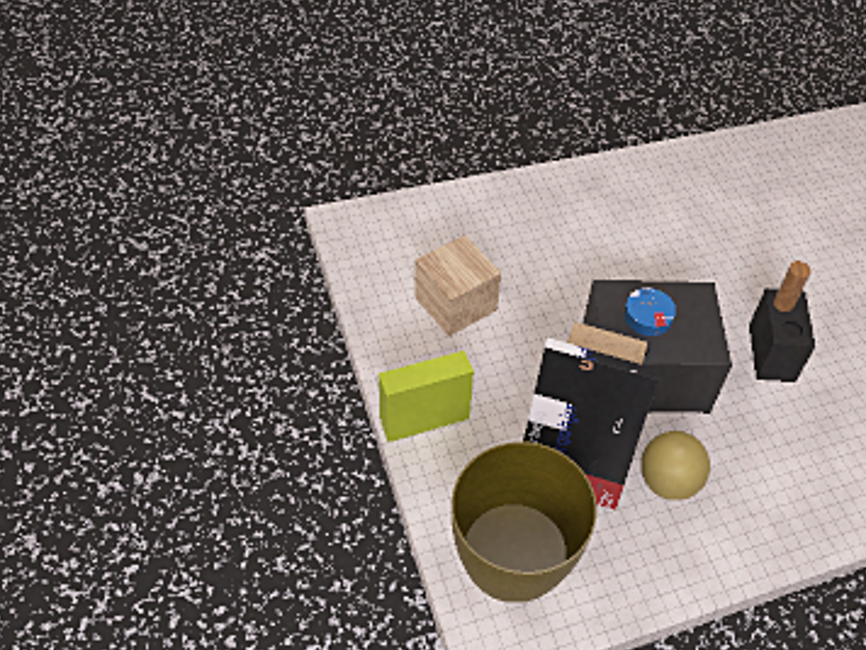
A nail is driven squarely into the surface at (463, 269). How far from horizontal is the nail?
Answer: roughly 90°
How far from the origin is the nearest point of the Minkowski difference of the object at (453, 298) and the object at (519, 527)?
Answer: roughly 17.8 cm
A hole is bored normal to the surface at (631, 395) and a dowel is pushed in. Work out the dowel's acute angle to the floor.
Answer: roughly 16°
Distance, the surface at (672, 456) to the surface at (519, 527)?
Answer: roughly 14.4 cm
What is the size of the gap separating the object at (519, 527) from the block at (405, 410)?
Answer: roughly 8.2 cm
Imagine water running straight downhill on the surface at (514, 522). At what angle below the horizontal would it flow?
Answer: roughly 0°
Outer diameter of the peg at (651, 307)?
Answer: roughly 4.5 cm
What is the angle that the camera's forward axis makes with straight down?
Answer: roughly 38°
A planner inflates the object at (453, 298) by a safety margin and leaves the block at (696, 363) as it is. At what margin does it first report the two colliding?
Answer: roughly 8.6 cm
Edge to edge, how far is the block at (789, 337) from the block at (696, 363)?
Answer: roughly 5.3 cm
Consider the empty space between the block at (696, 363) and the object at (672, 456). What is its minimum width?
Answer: roughly 4.4 cm
